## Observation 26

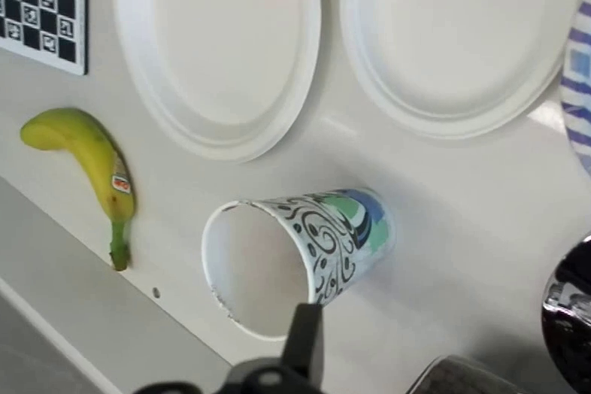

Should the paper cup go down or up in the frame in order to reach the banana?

up

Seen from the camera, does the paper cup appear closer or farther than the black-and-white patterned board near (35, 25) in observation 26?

closer

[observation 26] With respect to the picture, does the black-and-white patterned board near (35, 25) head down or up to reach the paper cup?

down

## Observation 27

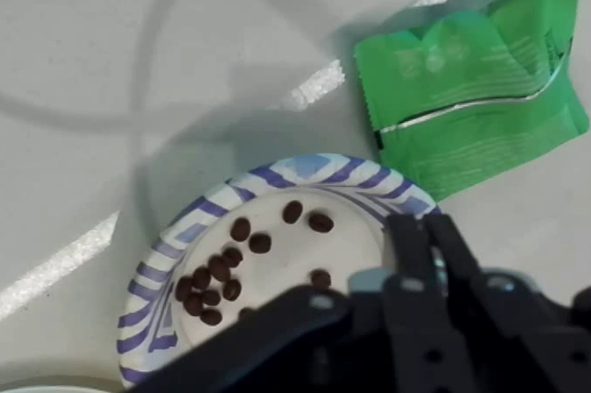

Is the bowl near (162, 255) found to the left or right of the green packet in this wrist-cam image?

left

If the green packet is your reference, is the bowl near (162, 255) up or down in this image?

down

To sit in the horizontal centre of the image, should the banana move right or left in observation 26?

right

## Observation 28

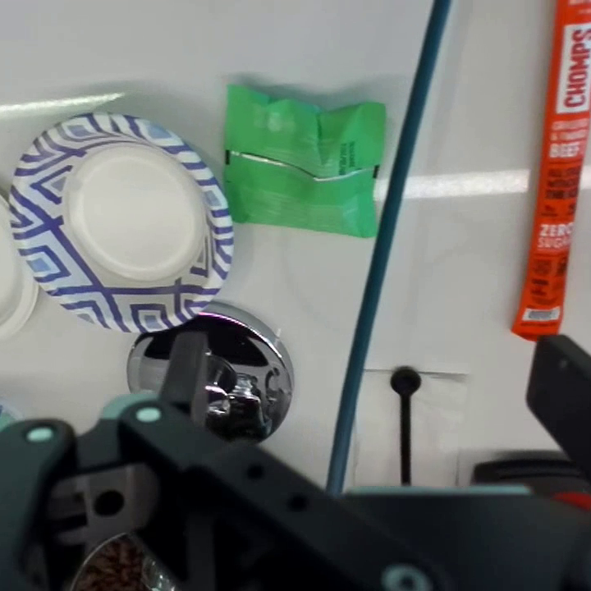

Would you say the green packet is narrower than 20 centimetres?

Yes

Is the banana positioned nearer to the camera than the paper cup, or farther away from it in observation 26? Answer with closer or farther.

farther

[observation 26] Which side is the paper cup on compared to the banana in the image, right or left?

right

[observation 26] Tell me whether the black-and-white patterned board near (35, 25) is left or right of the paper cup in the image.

left

